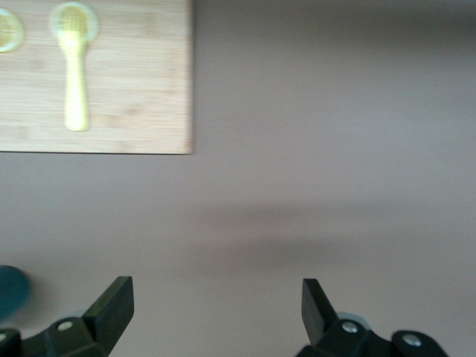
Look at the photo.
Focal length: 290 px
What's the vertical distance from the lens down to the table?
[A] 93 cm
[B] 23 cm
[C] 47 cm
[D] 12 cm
[C]
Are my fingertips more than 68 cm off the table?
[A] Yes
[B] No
[B]
